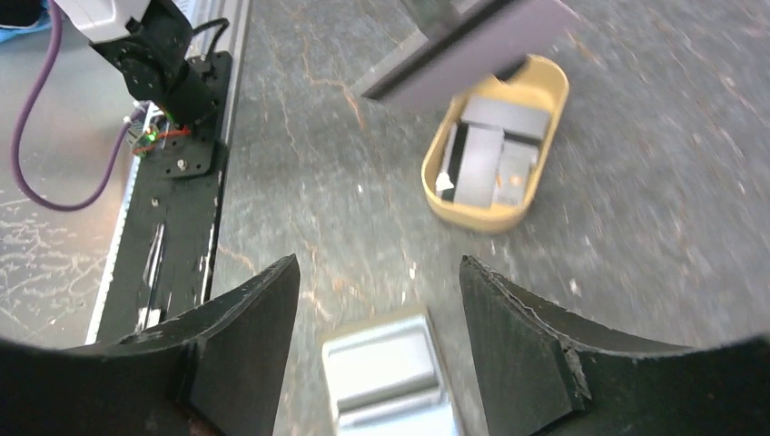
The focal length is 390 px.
Euclidean distance to the beige tray at pixel 538,86 from fingertips ... 357 millimetres.
